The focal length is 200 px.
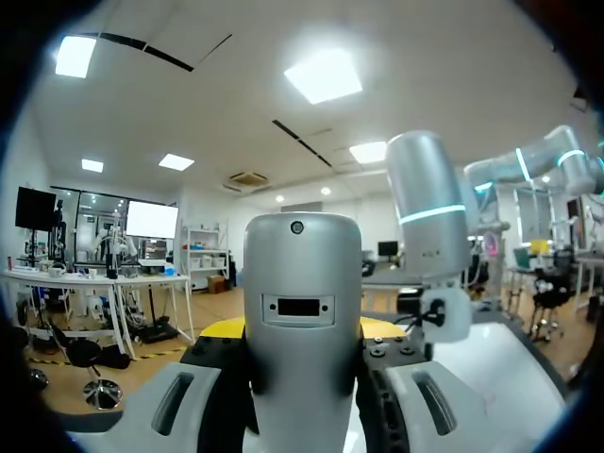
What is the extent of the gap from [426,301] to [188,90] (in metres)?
2.494

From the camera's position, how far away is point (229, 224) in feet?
16.868

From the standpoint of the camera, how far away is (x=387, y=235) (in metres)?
4.824

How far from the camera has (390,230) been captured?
4.794 metres

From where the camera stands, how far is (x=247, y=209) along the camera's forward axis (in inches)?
220.16

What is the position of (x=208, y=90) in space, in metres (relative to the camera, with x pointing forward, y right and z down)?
(1.539, -1.060, -1.544)

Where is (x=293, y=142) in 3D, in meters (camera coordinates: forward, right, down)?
(2.881, -0.199, -1.411)

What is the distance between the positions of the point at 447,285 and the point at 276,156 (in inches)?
137.93

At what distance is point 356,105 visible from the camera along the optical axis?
1.971 metres

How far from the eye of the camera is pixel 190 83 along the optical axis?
1359 mm

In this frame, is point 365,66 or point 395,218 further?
point 395,218

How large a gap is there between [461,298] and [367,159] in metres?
3.550

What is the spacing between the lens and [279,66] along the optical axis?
138.0cm

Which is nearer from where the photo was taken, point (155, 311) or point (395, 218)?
point (155, 311)

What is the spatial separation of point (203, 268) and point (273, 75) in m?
4.102

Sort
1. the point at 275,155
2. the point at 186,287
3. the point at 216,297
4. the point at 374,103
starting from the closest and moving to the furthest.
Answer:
the point at 186,287 → the point at 374,103 → the point at 275,155 → the point at 216,297

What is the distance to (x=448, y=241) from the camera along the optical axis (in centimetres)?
18.7
